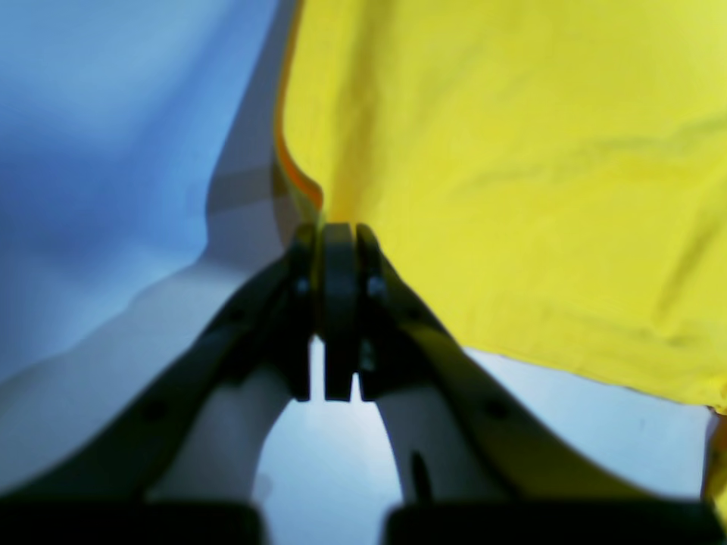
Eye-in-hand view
Is the gap between the camera and the surface at [193, 429] smaller than 100 mm? Yes
distance from the surface at [63, 428] to the surface at [440, 478]? Use a full sentence. As the crow flies, the surface at [63, 428] to the surface at [440, 478] is 146 mm.
closer one? the surface at [118, 241] / the surface at [463, 269]
Use a full sentence. In this photo, of the surface at [118, 241] and the surface at [463, 269], the one closer to the camera is the surface at [118, 241].
Can you tell how far the surface at [11, 189] is from the camera? Use a full sentence. The surface at [11, 189] has a depth from the camera of 135 mm.
Give me the range from the camera to the surface at [63, 428]. Use a full sentence. From the viewpoint of this photo, the surface at [63, 428] is 143 mm away.
